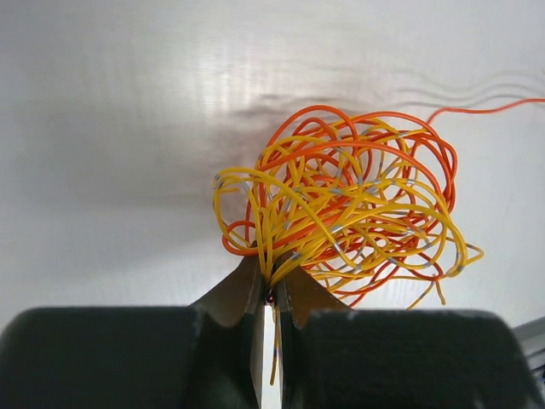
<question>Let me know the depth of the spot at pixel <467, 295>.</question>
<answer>~10.0 inches</answer>
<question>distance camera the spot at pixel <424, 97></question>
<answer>~6.7 inches</answer>
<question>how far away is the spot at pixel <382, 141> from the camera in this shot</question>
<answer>~5.4 inches</answer>
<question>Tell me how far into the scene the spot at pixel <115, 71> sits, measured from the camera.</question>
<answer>~4.8 inches</answer>
